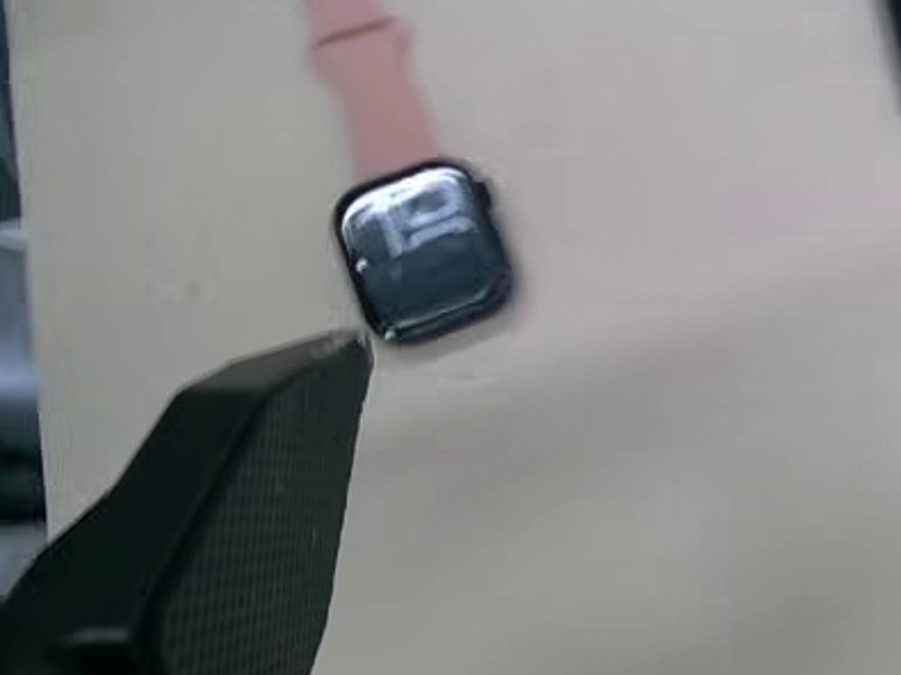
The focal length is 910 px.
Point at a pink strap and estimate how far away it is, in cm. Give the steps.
Position in the image: (359, 39)
Endpoints: (322, 79), (406, 57)
Size in the image = √((406 − 322)² + (79 − 57)²) = 87 px
Actual size ≈ 2.3 cm
Depth = focal length × actual size / size in the image = 910 × 2.3 / 87 = 24.1 cm
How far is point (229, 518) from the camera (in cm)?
6.4
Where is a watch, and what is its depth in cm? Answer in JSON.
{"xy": [418, 238], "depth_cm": 20.2}
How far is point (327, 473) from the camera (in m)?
0.087
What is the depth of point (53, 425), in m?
0.193
